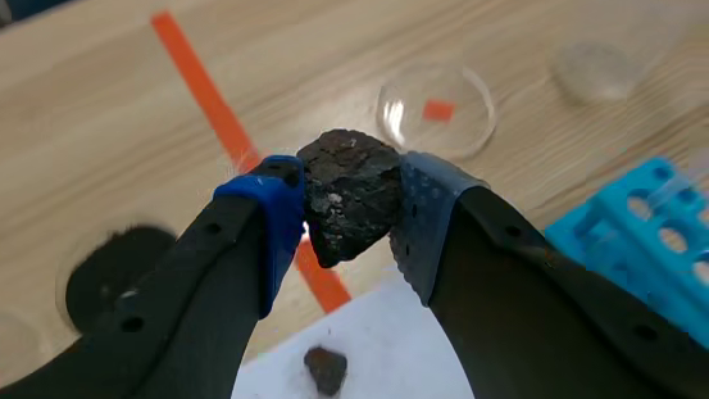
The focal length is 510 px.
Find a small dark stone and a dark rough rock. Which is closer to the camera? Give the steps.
Small dark stone: at (326, 366), depth ≈ 28.8 cm
Dark rough rock: at (351, 168), depth ≈ 14.6 cm
Comparison: 14.6 < 28.8
Answer: dark rough rock
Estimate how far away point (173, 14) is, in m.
0.467
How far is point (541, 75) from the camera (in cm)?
40.5
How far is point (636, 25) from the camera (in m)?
0.327
